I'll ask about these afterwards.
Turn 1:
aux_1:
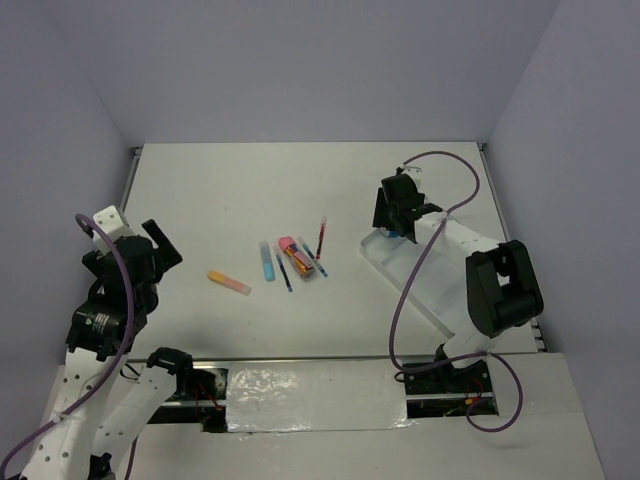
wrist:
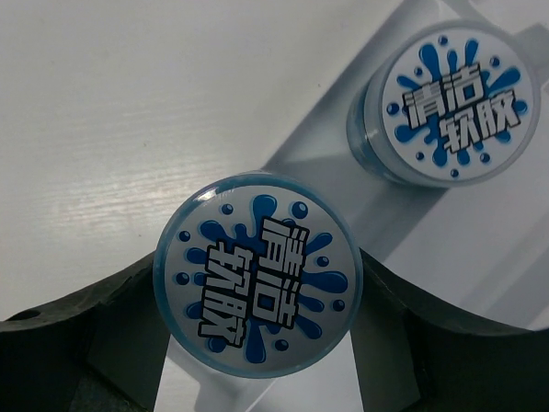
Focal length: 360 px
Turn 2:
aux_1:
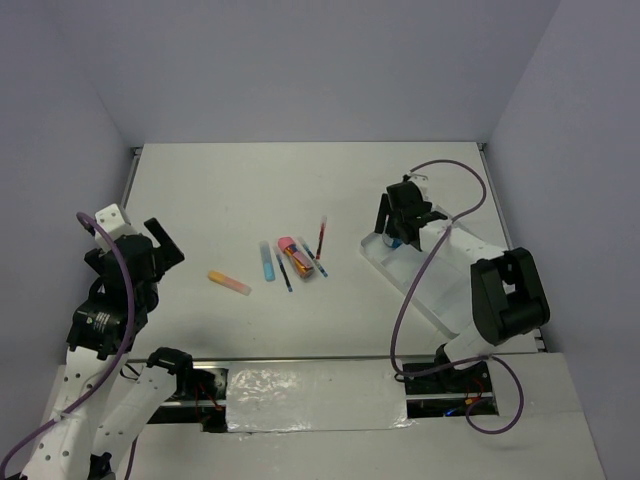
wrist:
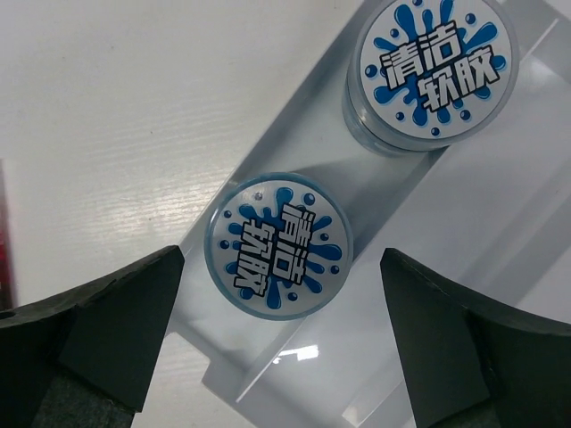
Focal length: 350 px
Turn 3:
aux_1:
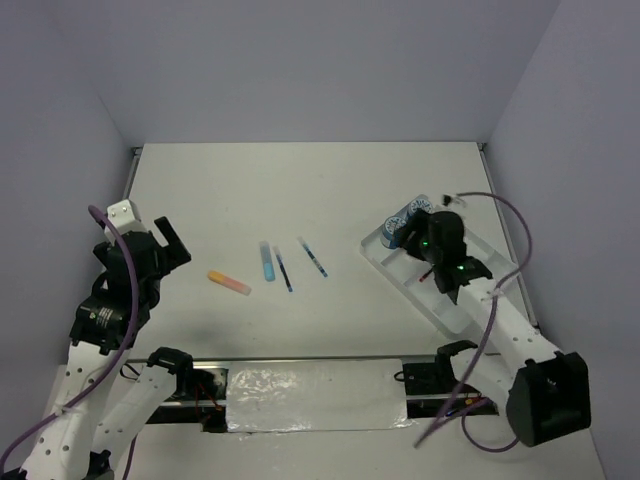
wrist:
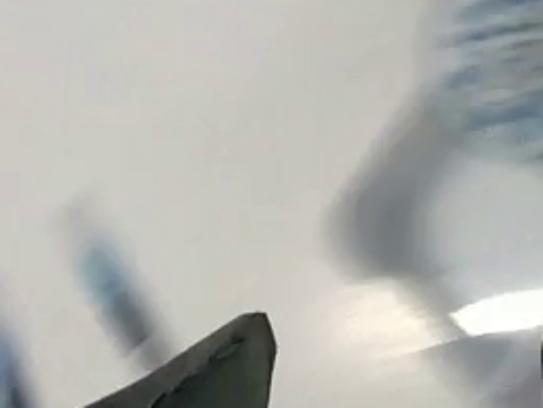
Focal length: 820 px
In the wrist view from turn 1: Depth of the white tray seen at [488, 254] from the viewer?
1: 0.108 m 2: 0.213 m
2
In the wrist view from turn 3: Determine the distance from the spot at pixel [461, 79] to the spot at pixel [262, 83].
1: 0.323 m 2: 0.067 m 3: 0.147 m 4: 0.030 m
3
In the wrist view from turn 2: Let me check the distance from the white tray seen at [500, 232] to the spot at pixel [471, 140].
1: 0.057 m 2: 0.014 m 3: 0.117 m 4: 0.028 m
1
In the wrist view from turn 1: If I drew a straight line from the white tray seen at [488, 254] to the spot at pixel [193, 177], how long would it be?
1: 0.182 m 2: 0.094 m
1
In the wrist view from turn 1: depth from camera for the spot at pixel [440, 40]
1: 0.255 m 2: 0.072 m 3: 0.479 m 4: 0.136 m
4
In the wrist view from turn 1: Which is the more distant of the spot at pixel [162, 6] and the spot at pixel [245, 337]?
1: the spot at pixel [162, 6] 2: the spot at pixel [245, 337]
1
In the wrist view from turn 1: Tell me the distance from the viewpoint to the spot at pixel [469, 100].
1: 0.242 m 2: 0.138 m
2
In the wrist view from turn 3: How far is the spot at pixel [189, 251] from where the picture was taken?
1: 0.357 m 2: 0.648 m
1
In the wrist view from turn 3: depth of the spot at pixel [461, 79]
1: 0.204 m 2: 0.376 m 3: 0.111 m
1
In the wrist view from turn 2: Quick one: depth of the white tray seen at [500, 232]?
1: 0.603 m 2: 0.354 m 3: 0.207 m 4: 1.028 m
3
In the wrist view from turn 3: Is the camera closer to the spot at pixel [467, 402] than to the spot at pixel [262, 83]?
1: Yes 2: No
1
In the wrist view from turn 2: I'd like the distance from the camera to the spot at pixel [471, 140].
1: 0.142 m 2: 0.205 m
2
